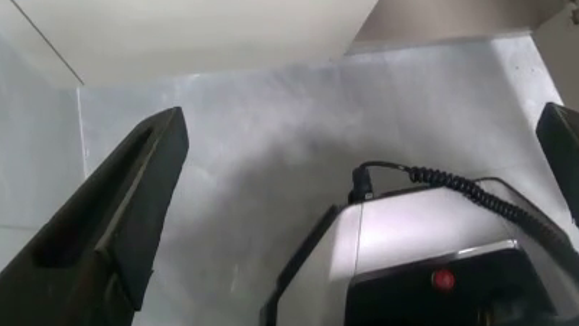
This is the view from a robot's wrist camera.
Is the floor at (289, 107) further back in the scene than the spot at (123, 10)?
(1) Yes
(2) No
(1)
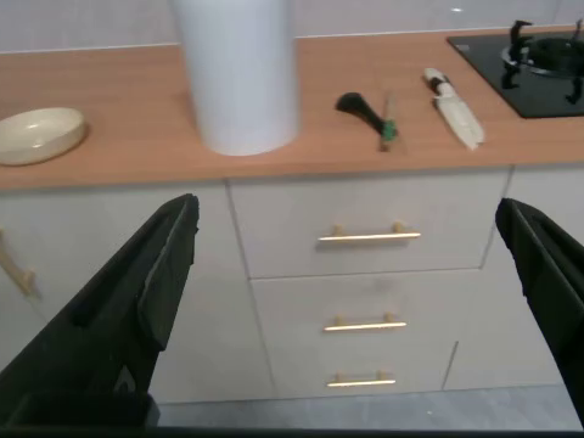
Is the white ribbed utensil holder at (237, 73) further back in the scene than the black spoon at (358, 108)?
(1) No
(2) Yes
(1)
